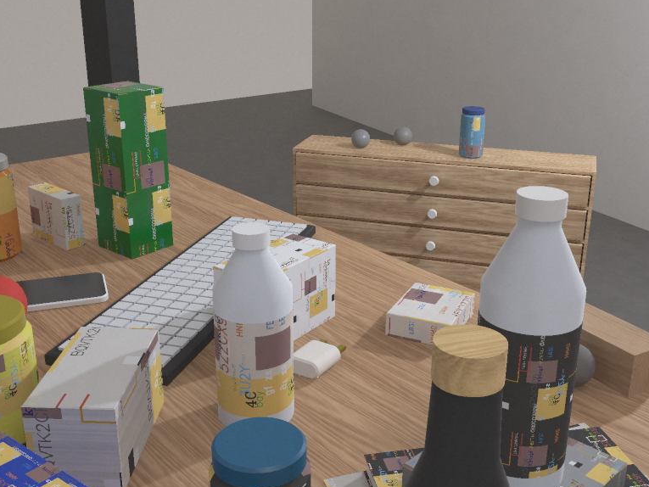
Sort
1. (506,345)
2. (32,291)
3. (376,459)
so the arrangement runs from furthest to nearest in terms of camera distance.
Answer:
(32,291) > (376,459) > (506,345)

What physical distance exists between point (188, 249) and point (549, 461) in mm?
612

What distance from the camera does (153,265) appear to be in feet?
3.34

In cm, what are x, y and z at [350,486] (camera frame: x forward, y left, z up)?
(58.8, -1.9, -17.7)

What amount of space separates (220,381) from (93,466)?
12.5 centimetres

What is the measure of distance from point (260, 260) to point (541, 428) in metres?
0.25

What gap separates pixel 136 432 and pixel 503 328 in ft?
1.00

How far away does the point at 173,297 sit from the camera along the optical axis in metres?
0.88

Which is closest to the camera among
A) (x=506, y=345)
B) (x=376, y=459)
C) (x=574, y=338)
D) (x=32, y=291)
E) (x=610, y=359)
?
(x=506, y=345)

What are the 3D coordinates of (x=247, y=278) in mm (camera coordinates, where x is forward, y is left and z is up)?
(632, 60, -28)

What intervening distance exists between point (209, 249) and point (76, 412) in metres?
0.47

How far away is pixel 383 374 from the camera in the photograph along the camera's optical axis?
2.496ft

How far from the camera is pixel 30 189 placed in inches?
42.84

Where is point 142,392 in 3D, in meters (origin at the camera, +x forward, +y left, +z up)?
(0.642, 0.144, -0.118)

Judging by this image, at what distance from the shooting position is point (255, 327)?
0.64m

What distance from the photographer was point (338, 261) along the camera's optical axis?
40.57 inches

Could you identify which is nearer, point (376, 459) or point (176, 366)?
point (376, 459)

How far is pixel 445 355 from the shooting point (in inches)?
12.42

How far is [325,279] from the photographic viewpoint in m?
0.85

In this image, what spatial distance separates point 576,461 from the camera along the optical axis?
1.816ft

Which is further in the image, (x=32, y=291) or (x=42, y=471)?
(x=32, y=291)

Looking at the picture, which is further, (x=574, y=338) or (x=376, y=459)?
(x=376, y=459)

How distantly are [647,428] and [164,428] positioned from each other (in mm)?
406
